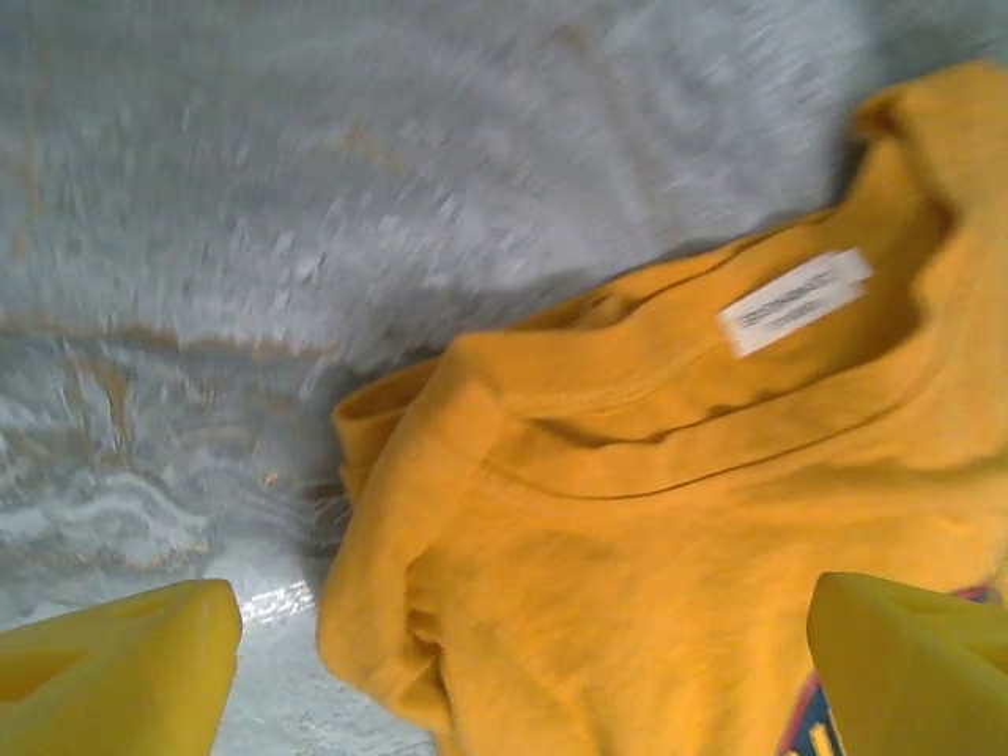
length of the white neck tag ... 4.7 cm.
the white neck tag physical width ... 1.7 cm.
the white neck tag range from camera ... 19.0 cm.
